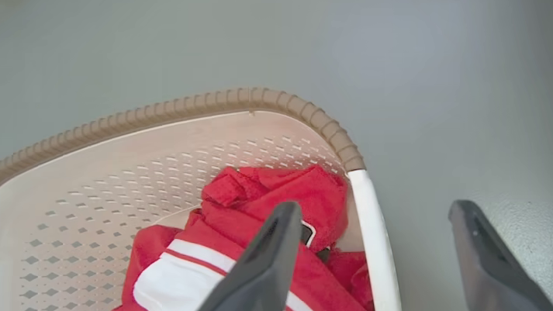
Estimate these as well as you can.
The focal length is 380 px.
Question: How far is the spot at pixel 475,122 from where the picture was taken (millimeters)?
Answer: Approximately 272 mm.

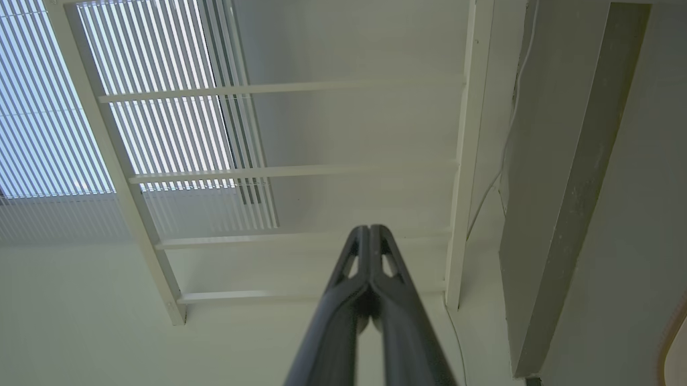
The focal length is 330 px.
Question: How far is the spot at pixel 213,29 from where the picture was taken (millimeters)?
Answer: Approximately 766 mm.

